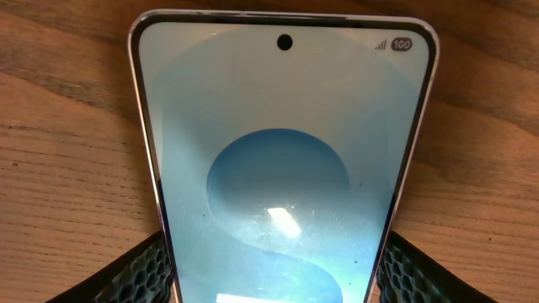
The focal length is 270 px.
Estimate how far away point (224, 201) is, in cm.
7.9
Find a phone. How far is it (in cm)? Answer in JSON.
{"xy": [281, 95], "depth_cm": 6.6}
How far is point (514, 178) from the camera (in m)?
0.086
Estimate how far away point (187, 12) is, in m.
0.061
